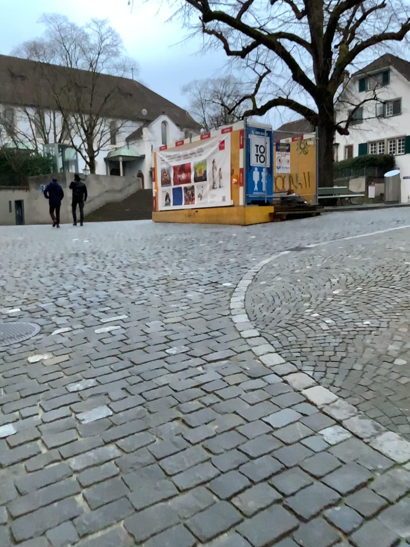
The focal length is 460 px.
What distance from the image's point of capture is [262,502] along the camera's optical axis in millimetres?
1869

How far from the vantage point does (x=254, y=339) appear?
373 centimetres

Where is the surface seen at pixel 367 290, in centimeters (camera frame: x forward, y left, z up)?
(470, -168, -24)

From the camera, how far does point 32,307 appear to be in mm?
4730

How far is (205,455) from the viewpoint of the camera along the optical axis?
2.18 metres

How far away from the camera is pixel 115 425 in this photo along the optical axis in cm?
246

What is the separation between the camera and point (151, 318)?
14.3ft

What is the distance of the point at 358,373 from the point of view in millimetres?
2939

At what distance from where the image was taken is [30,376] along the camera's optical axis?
312 centimetres

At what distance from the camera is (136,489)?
194 centimetres

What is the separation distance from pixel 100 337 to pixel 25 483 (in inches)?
73.9

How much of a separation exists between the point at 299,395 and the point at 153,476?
1.11 metres

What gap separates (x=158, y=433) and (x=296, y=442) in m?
0.71

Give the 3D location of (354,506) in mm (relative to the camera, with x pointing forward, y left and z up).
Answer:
(1847, -610, -969)

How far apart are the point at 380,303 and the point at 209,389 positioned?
2.14 metres

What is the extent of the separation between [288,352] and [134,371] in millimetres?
1145

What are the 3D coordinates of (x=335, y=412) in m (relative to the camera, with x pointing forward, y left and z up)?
(2.55, -0.73, -0.81)

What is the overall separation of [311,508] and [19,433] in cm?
152
